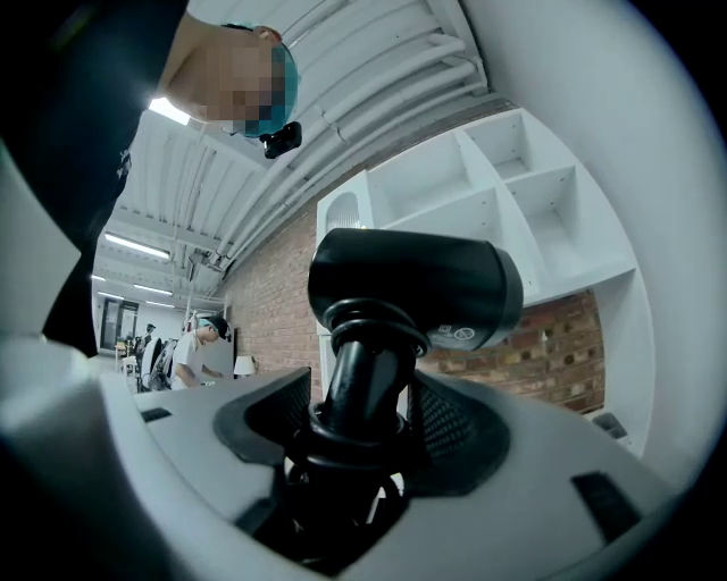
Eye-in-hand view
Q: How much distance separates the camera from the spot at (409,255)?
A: around 8.1 centimeters
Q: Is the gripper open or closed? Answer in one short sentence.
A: The gripper looks closed around something it is holding.
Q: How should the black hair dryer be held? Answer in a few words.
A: Firmly by its handle.
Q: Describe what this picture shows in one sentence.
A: A fisheye view of a room with a brick wall and white shelves shows a black hair dryer at the gripper, with a person in a blue cap leaning in and other people in the background.
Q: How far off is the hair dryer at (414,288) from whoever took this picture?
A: around 7.9 centimeters
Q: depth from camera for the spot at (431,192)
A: around 73.8 centimeters
